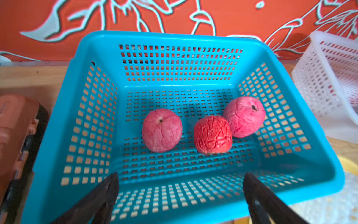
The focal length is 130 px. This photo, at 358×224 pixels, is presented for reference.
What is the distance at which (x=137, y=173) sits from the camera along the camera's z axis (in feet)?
0.710

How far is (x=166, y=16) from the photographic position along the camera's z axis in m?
0.275

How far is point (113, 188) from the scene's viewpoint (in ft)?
0.292

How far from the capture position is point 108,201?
0.280 ft

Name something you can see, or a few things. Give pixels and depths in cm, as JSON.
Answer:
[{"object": "slotted blue basket", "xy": [175, 37], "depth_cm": 23.1}]

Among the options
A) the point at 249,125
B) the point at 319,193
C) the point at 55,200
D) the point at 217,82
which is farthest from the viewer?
the point at 217,82

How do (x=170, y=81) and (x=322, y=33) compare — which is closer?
(x=170, y=81)

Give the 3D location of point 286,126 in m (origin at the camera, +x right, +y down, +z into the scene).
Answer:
(0.184, 0.031, 0.220)

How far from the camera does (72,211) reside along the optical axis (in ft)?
0.201

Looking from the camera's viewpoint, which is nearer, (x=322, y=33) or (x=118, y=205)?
(x=118, y=205)

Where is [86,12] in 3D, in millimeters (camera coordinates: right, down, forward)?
(-186, -174, 245)

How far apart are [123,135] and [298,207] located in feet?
1.020

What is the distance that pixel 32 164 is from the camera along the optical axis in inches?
7.57

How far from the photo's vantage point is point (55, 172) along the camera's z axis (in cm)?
12.2

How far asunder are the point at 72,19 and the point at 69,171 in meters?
0.271

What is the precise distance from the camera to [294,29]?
363 mm

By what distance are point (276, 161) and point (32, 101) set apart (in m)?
0.437

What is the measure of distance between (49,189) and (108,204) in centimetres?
7.9
